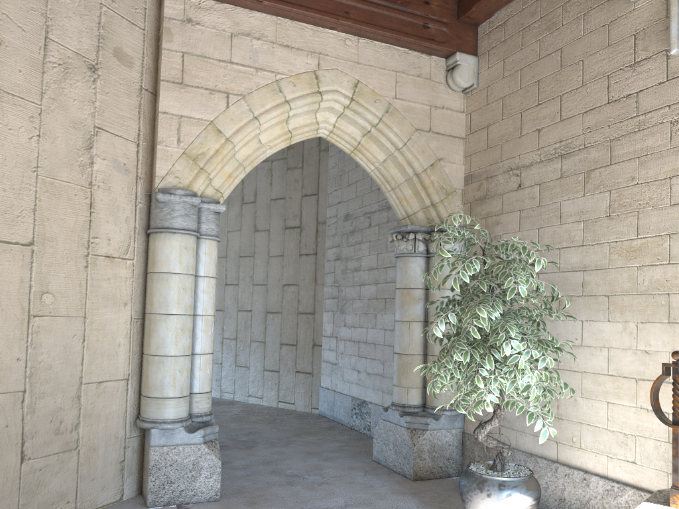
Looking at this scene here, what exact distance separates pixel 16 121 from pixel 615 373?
3124 mm

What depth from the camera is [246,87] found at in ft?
11.7

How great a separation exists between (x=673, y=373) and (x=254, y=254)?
544 centimetres

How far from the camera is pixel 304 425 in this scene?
570cm

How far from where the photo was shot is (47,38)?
2839 millimetres

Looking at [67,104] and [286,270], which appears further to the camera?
[286,270]

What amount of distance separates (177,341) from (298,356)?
3.41m

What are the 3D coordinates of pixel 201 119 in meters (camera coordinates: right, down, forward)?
(-0.81, -0.96, 3.46)

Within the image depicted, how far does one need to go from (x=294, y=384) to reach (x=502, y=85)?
403 cm

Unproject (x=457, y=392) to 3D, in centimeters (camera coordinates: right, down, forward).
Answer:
(81, 77, 406)

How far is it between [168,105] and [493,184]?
83.3 inches

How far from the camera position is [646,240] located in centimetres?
285

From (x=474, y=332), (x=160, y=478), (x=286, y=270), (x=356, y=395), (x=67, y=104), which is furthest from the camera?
(x=286, y=270)

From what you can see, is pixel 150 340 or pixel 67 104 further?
pixel 150 340

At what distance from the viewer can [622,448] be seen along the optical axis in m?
2.90

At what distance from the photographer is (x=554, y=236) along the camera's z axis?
3396 millimetres

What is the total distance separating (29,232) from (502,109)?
2.91m

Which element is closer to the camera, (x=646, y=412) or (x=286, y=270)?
(x=646, y=412)

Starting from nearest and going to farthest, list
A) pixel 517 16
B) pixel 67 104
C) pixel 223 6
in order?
pixel 67 104
pixel 223 6
pixel 517 16

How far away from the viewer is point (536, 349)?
2.66 meters

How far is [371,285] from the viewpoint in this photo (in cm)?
544

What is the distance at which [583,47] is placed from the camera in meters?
3.27

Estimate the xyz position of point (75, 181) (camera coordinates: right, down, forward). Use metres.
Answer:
(-1.35, -0.51, 2.99)
